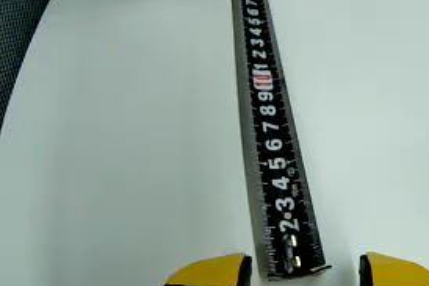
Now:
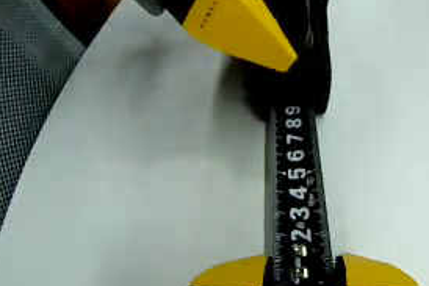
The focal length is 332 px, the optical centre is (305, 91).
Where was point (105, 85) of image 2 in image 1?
out of view
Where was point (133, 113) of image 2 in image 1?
out of view
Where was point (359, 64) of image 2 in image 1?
out of view
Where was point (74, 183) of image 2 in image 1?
[90, 20]
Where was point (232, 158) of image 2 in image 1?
out of view
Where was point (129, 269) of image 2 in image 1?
[144, 52]
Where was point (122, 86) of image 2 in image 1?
out of view
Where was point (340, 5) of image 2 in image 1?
out of view
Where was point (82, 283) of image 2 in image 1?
[105, 73]
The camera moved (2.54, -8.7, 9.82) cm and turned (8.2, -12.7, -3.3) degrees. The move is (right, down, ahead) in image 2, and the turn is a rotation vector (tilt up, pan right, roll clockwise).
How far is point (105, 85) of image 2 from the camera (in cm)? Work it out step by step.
In image 1: out of view, so can't triangulate
Depth by eye ≈ 22.3 cm
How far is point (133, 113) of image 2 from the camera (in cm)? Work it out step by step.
In image 1: out of view, so can't triangulate
Depth by eye ≈ 19.9 cm
